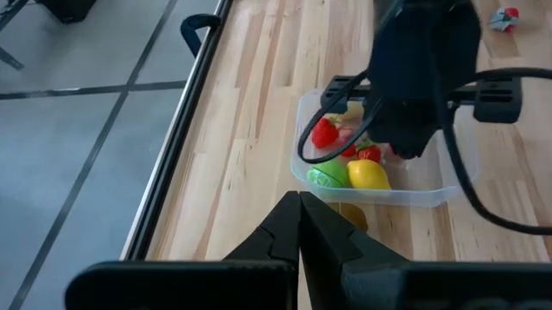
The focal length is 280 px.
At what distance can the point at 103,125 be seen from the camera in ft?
6.007

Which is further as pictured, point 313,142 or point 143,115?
point 143,115

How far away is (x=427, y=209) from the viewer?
347 millimetres

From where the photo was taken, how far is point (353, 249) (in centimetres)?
6.2

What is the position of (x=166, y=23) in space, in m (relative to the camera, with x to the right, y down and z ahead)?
(-0.891, -1.075, 2.290)

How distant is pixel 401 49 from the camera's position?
178 millimetres

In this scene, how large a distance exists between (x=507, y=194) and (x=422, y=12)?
292 mm

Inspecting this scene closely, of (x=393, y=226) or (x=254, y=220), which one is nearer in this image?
(x=393, y=226)

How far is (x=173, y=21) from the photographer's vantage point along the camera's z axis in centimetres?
227.5

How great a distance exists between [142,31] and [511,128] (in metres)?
2.580

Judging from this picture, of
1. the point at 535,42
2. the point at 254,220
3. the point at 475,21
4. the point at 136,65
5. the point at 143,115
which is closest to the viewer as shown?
the point at 475,21

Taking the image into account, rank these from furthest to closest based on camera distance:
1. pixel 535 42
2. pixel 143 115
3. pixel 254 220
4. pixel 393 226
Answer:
1. pixel 143 115
2. pixel 535 42
3. pixel 254 220
4. pixel 393 226

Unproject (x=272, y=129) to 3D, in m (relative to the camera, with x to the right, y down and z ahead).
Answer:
(-0.006, -0.041, 0.463)

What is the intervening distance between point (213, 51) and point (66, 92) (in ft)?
6.862

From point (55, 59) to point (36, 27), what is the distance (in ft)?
2.423

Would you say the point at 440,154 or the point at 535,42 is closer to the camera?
the point at 440,154

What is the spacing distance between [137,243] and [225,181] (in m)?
0.154

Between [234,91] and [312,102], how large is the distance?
157 mm

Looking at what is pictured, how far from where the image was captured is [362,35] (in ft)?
1.747

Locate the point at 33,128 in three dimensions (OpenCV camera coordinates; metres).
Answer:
(-1.708, -0.183, 1.974)

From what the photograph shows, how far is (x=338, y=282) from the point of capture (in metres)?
0.061

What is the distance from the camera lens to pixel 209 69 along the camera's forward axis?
1.919 feet

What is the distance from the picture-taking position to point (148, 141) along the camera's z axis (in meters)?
1.674
